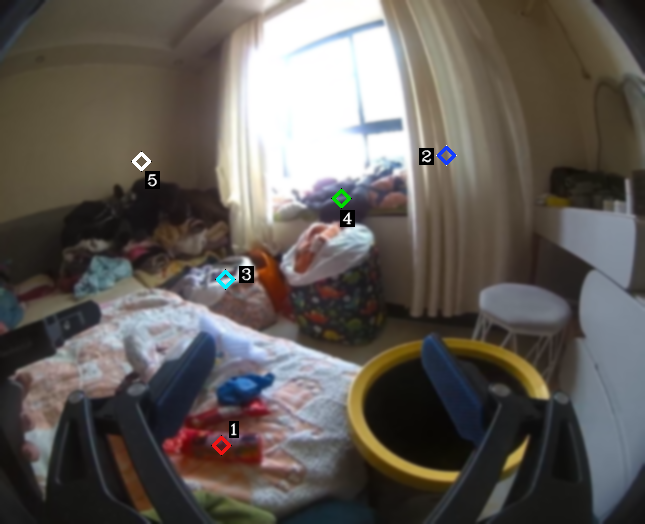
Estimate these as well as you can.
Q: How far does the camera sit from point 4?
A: Approximately 1.54 meters.
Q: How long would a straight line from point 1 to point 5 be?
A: Approximately 2.73 meters.
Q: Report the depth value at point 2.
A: Approximately 1.06 meters.
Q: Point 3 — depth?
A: Approximately 1.42 meters.
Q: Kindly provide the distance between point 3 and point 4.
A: Approximately 0.86 meters.
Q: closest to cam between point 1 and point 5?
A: Point 1.
